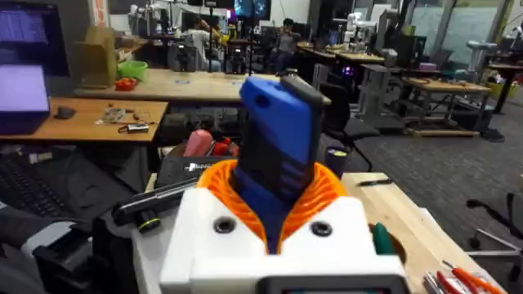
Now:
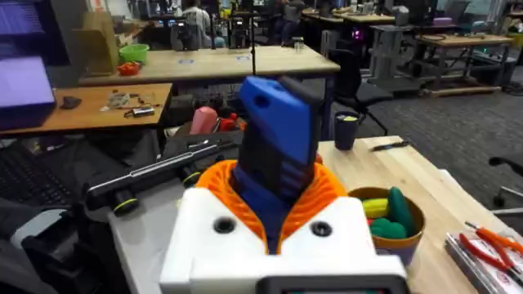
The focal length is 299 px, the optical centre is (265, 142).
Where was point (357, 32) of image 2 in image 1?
[348, 68]
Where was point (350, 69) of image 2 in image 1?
[340, 105]
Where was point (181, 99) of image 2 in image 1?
[173, 117]
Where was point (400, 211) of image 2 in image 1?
[384, 246]
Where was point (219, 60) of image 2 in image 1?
[214, 84]
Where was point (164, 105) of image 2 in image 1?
[159, 124]
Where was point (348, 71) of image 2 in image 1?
[338, 106]
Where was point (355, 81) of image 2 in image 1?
[344, 115]
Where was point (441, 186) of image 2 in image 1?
[422, 225]
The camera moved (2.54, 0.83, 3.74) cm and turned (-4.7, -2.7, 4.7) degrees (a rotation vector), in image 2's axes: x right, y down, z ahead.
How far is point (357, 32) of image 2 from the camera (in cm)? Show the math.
In image 1: (348, 68)
Lens distortion: small
With the camera's turn undone = (348, 68) rotated by (4.7, 2.7, -4.7) degrees = (358, 33)
Disparity in x = 358 − 357 = 1 px, too small to triangulate
Depth ≈ 411.8 cm
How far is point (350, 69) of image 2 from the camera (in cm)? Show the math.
In image 1: (340, 105)
Lens distortion: small
With the camera's turn undone = (340, 105) rotated by (4.7, 2.7, -4.7) degrees = (352, 72)
Disparity in y = 72 − 69 = 3 px, too small to triangulate
Depth ≈ 233.1 cm
